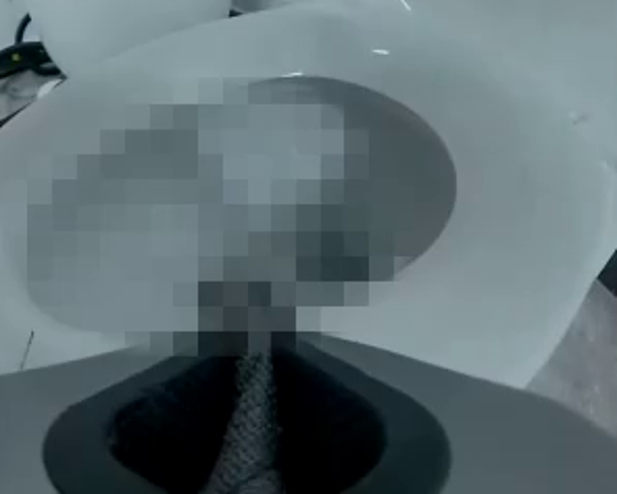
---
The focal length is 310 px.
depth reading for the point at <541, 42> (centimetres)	24
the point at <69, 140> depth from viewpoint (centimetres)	19
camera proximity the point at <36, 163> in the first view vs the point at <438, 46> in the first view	point at <36, 163> in the first view
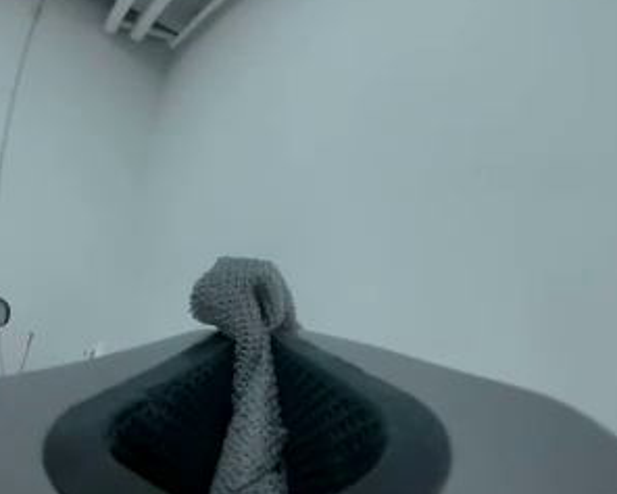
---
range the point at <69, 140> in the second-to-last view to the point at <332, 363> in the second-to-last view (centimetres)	24
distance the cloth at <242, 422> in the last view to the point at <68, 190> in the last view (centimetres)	200
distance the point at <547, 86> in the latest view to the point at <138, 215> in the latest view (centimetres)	200
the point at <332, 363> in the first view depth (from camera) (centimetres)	9
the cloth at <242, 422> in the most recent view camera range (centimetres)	10
